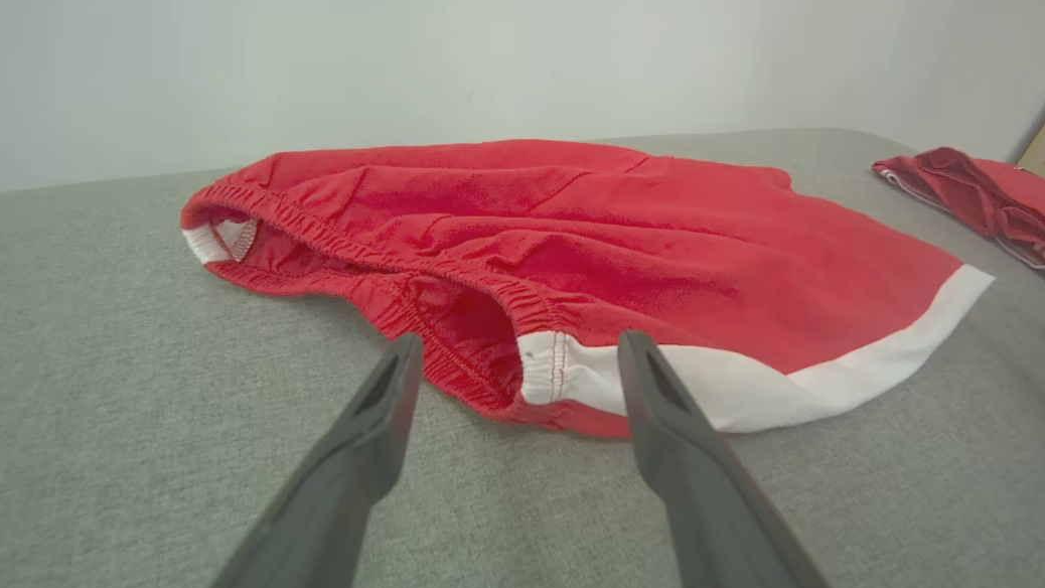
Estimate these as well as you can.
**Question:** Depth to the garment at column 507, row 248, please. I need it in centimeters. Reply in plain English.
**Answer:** About 21.1 centimetres.

